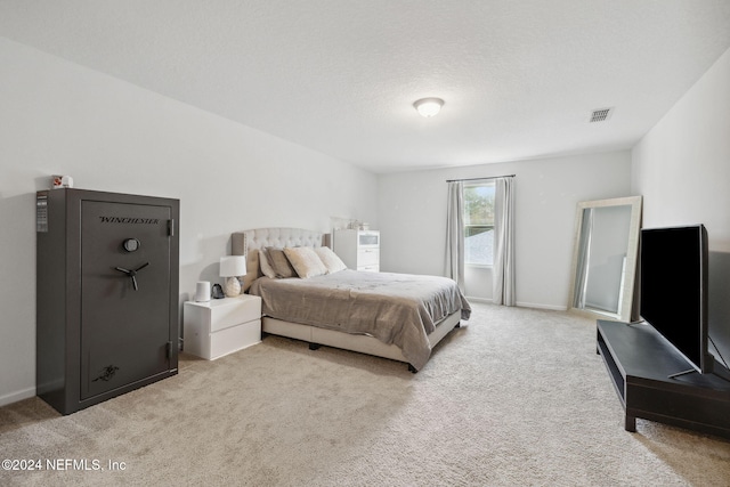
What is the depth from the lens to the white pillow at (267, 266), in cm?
394.5
